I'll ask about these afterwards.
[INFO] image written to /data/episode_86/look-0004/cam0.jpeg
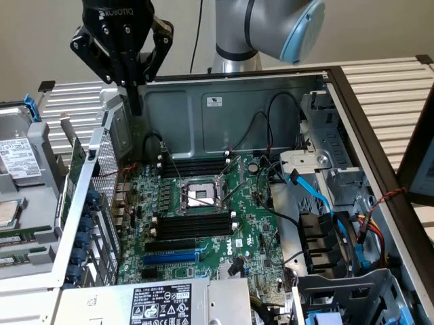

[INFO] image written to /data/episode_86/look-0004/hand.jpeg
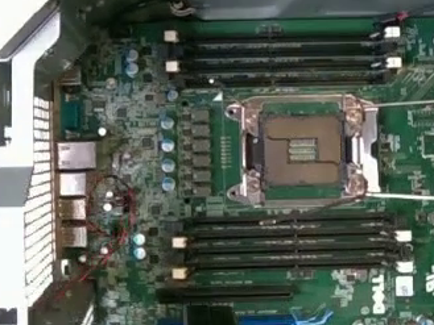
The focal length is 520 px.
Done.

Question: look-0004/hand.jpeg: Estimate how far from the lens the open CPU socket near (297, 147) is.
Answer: roughly 0.363 m

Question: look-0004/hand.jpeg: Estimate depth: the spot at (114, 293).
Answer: roughly 0.357 m

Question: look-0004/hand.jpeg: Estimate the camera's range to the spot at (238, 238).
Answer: roughly 0.361 m

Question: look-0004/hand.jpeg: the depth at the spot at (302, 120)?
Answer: roughly 0.363 m

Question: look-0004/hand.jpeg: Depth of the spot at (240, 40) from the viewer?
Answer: roughly 0.357 m

